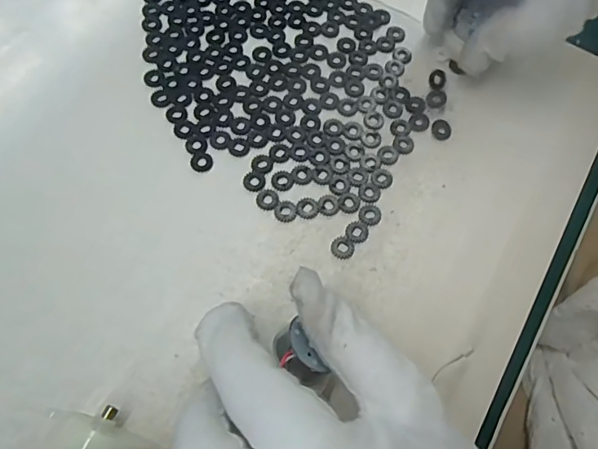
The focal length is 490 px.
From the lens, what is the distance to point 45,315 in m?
0.22

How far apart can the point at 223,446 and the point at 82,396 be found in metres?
0.08

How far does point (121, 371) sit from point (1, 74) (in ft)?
0.55

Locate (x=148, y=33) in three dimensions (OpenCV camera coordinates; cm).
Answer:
(-8.2, -10.5, 27.5)

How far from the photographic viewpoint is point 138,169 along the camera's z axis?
24.1cm

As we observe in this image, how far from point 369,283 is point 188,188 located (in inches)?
3.84

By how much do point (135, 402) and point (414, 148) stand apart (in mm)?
171

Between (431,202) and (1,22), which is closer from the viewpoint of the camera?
(431,202)

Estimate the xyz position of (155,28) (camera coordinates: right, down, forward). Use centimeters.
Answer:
(-7.9, -10.9, 27.6)

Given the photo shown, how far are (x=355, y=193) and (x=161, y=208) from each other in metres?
0.09

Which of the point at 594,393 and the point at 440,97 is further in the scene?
the point at 594,393

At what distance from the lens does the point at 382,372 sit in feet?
0.55

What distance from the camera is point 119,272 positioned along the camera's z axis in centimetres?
22.5

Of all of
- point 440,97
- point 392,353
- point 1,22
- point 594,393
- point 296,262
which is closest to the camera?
point 392,353

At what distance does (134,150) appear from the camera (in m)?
0.24

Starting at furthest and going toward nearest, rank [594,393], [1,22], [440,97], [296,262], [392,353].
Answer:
1. [594,393]
2. [1,22]
3. [440,97]
4. [296,262]
5. [392,353]

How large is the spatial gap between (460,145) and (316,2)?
121mm

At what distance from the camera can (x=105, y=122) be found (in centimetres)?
25.1

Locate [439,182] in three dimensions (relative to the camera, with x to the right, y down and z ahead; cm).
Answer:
(7.0, -2.1, 23.8)

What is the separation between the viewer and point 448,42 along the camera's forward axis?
26.0 cm

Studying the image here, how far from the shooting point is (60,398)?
20.6 cm

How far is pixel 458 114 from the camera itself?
25.4 cm

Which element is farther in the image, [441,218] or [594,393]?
[594,393]
